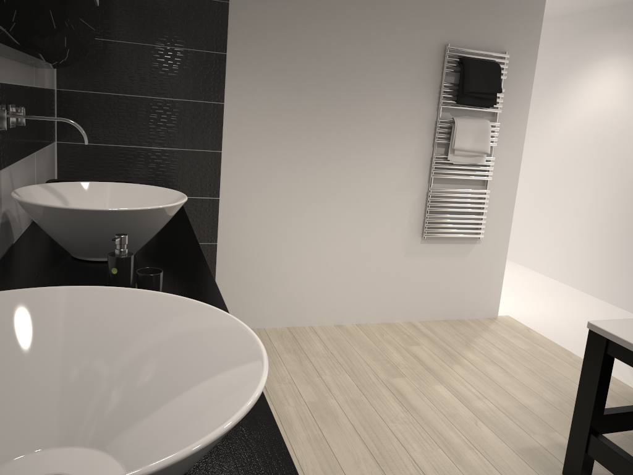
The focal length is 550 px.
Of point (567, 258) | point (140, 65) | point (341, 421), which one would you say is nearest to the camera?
point (341, 421)

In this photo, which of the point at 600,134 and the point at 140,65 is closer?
the point at 140,65

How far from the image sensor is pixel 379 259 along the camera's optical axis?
372cm

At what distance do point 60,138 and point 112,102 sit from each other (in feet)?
1.10

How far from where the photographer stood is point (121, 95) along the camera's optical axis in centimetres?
301

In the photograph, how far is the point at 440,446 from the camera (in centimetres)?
241

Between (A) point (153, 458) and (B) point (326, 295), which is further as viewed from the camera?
(B) point (326, 295)

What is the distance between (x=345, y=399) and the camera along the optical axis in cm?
275

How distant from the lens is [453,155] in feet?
12.0

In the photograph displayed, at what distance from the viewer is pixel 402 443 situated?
95.0 inches

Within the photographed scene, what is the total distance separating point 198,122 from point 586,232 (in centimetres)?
370

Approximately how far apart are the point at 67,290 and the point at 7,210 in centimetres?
113

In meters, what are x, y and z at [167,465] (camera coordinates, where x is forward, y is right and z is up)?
(0.51, -0.14, -0.23)

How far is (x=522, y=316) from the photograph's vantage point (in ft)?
13.9

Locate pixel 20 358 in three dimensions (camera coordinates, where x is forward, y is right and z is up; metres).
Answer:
(0.86, -0.47, -0.22)

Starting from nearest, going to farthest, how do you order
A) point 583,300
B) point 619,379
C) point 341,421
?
point 341,421
point 619,379
point 583,300

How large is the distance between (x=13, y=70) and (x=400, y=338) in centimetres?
266

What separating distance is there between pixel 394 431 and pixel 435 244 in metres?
1.62

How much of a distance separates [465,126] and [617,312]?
222 cm

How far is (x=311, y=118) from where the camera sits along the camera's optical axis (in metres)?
3.37

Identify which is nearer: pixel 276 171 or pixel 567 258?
pixel 276 171

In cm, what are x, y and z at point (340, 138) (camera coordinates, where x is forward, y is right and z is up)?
(346, 15, 51)

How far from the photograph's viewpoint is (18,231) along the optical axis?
2.06m
